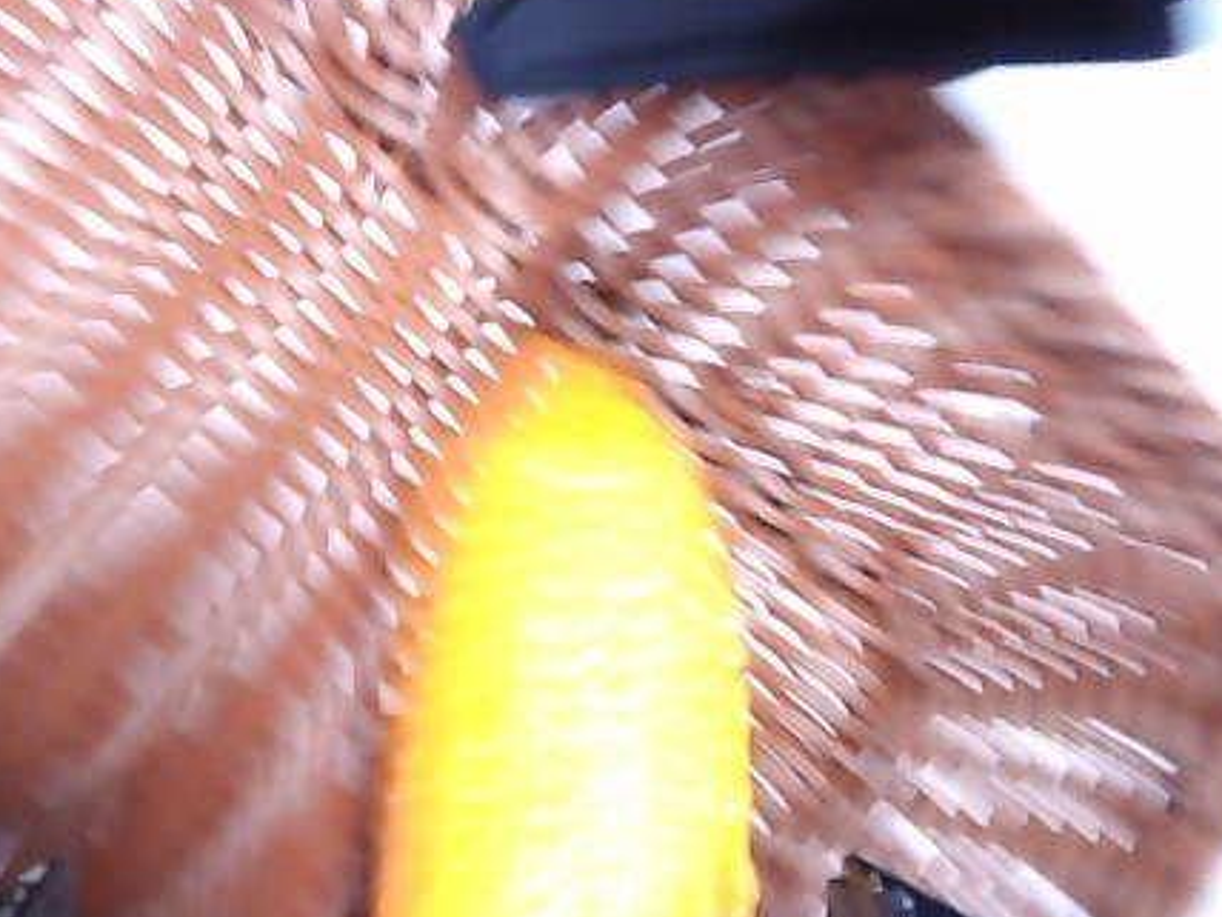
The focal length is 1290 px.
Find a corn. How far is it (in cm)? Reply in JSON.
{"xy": [563, 904], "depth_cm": 12.6}
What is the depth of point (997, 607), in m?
0.188
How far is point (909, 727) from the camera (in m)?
0.191
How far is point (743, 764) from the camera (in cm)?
14.6
